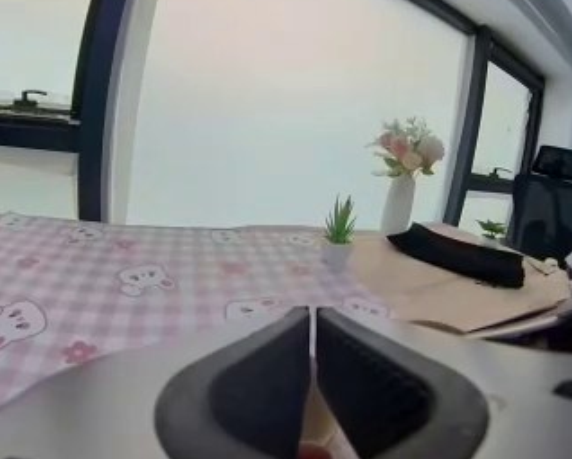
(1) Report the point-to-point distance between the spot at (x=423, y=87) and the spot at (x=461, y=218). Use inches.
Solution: 33.8 in
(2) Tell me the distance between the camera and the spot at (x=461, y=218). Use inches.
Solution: 58.9 in
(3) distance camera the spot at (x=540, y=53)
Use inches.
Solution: 40.2 in
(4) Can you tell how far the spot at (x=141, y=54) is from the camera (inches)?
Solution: 29.1 in
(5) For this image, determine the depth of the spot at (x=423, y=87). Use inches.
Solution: 43.9 in
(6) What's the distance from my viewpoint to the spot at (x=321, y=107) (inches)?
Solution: 39.3 in
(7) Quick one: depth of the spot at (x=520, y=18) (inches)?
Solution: 31.1 in
